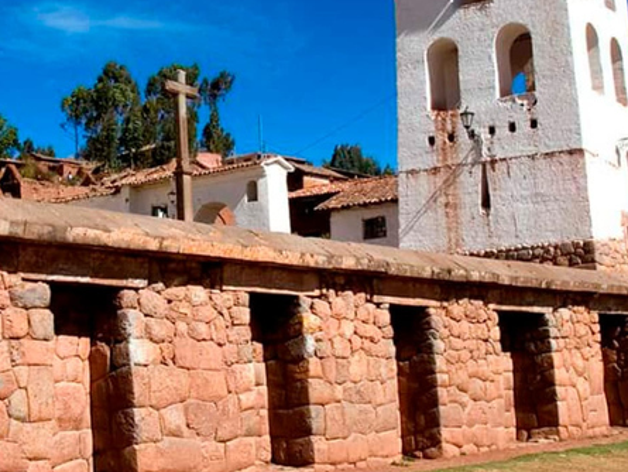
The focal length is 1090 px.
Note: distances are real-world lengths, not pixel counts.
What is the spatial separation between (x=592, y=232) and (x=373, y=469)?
53.9 ft

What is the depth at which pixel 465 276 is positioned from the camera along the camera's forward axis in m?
11.8

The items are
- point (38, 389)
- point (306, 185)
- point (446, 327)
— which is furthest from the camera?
point (306, 185)

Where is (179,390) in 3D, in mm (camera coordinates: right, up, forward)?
(-1053, -1215, 8544)

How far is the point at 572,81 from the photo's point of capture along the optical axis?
25.9 meters

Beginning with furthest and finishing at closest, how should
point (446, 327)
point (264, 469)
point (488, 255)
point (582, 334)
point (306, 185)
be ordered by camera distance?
point (306, 185), point (488, 255), point (582, 334), point (446, 327), point (264, 469)

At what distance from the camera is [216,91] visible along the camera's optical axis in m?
70.1

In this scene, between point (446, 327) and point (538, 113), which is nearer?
point (446, 327)

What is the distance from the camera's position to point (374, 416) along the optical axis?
1062 cm

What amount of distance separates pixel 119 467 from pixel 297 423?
7.03ft

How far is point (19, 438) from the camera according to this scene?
24.0ft

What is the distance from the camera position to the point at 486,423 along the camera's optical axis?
12.2 metres

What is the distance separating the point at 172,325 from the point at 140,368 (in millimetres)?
534

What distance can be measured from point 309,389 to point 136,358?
6.97 ft

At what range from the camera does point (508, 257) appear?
2596 cm

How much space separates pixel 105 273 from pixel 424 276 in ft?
13.6

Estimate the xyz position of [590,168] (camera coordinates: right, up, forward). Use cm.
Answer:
(639, 155, 2565)

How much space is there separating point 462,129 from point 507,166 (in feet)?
4.92

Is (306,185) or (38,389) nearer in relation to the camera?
(38,389)

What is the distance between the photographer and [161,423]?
8.34m

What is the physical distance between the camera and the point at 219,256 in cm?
886

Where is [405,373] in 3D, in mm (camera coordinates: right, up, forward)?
(970, -1459, 11659)

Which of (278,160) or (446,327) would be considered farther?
(278,160)
